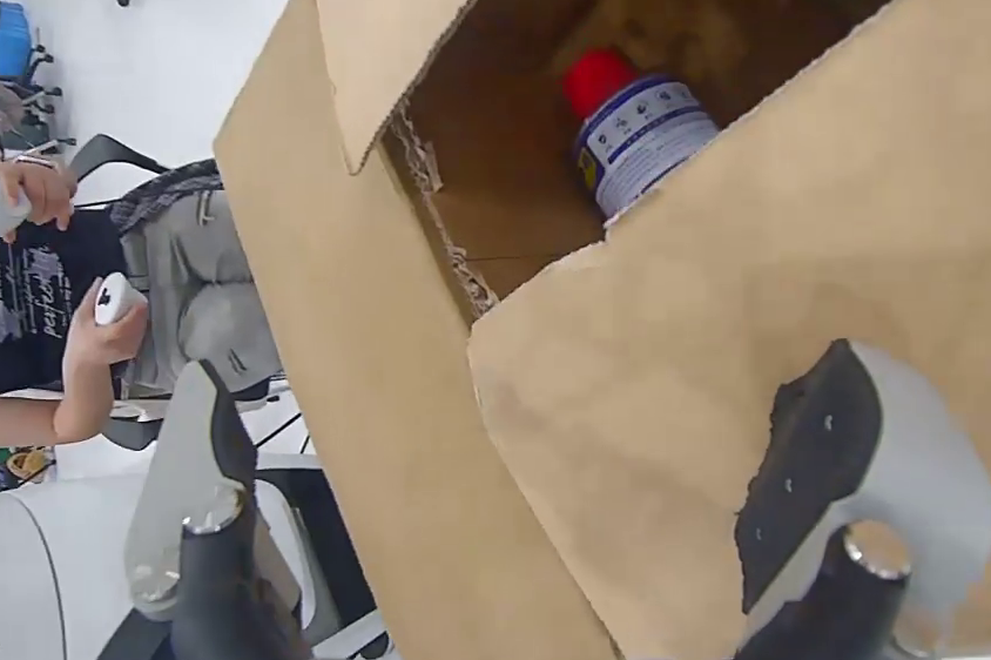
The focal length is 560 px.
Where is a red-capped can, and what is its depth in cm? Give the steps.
Pixel: (602, 82)
Endpoints: (575, 156), (672, 77)
Span in pixels = sqrt((672 - 575)^2 + (156 - 77)^2) = 125 px
Physical span ≈ 5.9 cm
Distance from the camera = focal length * physical span / span in pixels = 560 * 5.9 / 125 = 26.4 cm
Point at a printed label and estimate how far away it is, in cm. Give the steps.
Pixel: (653, 137)
Endpoints: (585, 181), (692, 94)
Span in pixels = sqrt((692 - 585)^2 + (181 - 94)^2) = 138 px
Physical span ≈ 6.4 cm
Distance from the camera = focal length * physical span / span in pixels = 560 * 6.4 / 138 = 26.0 cm
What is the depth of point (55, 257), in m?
0.804
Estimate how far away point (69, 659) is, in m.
0.331
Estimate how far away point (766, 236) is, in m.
0.127
